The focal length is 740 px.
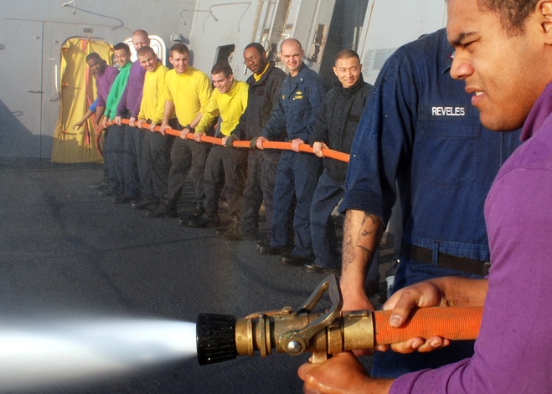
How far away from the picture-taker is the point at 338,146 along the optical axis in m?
6.97

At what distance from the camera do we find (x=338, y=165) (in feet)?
22.7

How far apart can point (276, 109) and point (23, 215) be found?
375 centimetres

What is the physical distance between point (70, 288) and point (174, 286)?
0.87m

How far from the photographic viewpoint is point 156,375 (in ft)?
14.4

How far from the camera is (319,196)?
7.08m

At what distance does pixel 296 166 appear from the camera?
25.0 feet

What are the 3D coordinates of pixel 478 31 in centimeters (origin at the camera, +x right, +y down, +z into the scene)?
(39, -32, 145)

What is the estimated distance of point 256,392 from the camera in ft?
13.8

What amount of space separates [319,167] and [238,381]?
3.57 m

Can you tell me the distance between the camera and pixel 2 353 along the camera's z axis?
5.23 metres

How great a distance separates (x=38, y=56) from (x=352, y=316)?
590 inches

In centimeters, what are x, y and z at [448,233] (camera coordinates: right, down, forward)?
(56, 12, 243)

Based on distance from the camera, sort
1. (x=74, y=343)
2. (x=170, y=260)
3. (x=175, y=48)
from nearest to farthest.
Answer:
(x=74, y=343) < (x=170, y=260) < (x=175, y=48)

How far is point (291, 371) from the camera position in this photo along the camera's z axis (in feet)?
14.8

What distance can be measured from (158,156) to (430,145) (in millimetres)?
8188

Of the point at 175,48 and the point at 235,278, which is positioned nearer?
the point at 235,278

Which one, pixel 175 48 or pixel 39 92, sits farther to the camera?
pixel 39 92

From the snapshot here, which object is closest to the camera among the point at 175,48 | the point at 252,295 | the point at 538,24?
the point at 538,24

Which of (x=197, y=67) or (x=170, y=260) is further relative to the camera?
(x=197, y=67)

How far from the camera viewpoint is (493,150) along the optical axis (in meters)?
2.42

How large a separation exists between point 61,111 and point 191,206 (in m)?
5.90

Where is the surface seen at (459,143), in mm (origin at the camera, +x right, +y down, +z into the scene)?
(599, -176, 2451)
